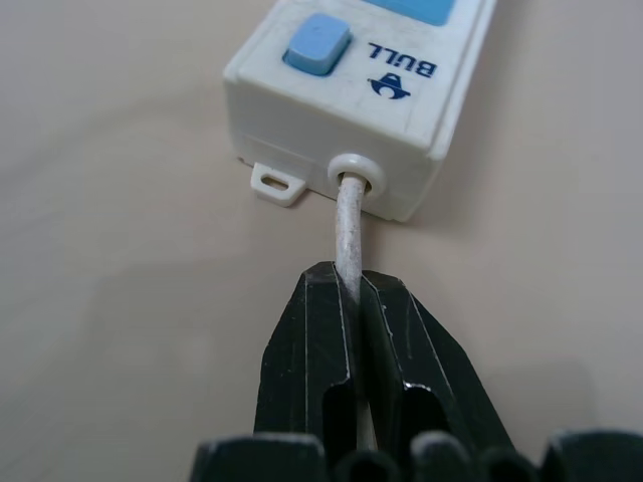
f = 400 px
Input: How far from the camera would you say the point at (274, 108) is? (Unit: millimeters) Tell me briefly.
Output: Looks like 109 mm.
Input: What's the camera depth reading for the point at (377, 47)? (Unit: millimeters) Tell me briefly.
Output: It's roughly 116 mm from the lens.
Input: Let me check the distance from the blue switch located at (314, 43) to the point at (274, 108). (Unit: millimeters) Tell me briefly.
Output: My estimate is 21 mm.
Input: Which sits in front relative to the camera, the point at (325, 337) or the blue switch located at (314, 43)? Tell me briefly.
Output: Looks like the point at (325, 337).
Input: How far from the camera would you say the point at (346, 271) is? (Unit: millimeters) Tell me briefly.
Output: 89 mm, roughly.
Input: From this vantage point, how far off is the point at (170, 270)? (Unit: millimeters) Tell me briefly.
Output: The camera is 114 mm from the point at (170, 270).
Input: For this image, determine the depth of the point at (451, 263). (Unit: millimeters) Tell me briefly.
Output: The depth is 124 mm.
